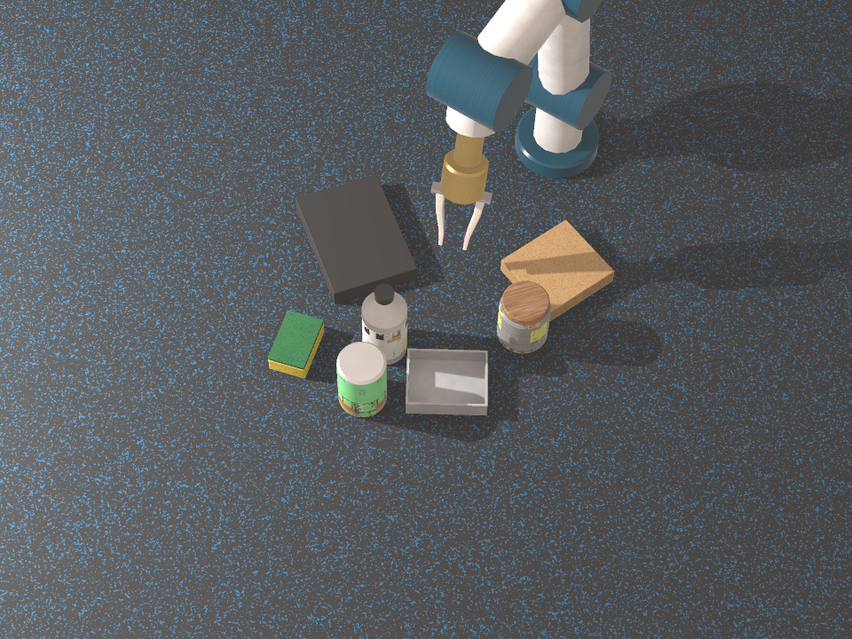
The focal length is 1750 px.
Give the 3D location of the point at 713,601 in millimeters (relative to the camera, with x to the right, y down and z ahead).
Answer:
(415, 406, 2520)

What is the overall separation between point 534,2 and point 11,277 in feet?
3.127

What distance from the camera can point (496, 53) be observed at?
96.79 inches

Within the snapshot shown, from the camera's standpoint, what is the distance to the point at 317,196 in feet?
9.314

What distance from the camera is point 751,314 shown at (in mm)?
2772

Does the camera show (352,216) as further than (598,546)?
Yes

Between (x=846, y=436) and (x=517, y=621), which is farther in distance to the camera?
(x=846, y=436)

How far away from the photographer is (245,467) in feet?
8.596

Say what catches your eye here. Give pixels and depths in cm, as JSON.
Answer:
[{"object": "tray", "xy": [446, 382], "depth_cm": 269.7}, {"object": "box", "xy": [559, 267], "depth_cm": 277.6}]

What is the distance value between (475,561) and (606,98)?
2.913 ft

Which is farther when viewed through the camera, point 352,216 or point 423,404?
point 352,216

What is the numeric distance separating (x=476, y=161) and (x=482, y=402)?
37.3cm

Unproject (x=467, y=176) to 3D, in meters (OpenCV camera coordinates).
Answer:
(0.061, -0.211, 2.579)

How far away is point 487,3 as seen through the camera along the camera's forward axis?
3.098 metres

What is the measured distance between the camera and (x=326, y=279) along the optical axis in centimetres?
277.8

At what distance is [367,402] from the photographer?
2624mm

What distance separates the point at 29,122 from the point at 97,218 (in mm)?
235

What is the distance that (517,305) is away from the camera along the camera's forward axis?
104.62 inches
